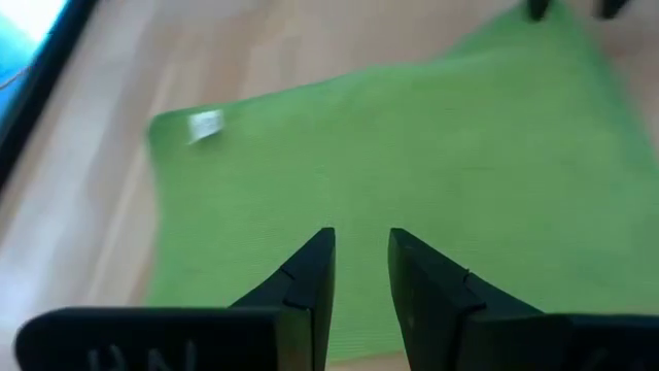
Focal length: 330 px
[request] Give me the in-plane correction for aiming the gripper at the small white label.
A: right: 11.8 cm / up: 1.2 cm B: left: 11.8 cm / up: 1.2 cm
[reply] B
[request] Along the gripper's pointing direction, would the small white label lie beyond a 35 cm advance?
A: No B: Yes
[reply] A
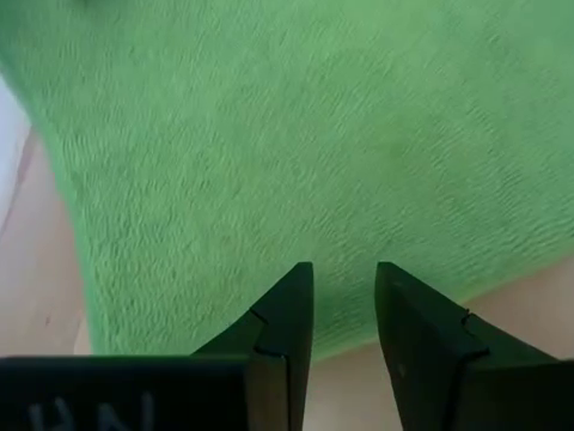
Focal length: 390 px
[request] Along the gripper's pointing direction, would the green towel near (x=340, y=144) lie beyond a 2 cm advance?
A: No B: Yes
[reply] B
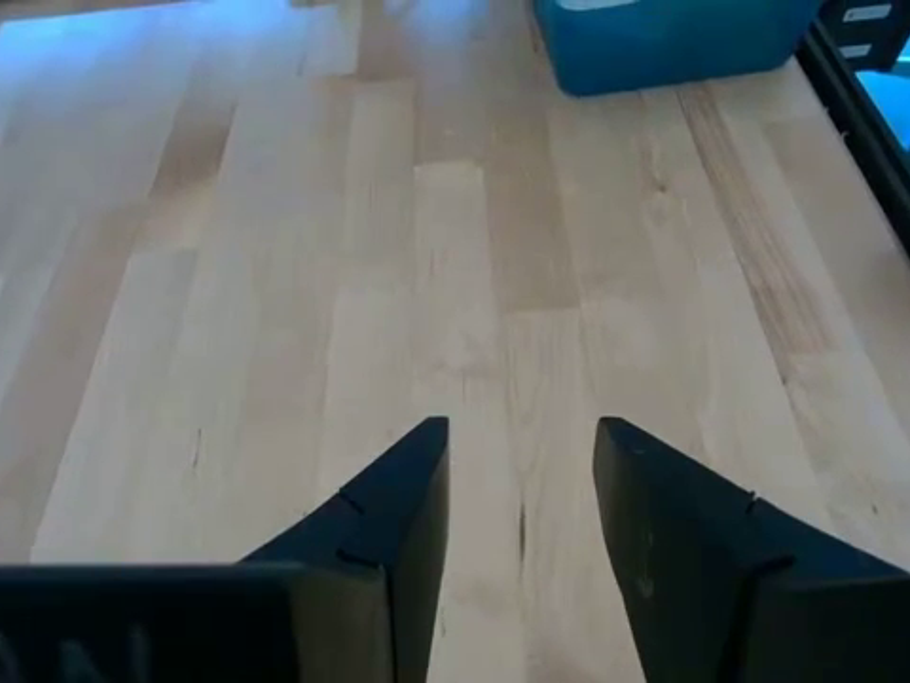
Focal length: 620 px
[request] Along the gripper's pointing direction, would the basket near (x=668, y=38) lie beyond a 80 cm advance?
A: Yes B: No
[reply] B
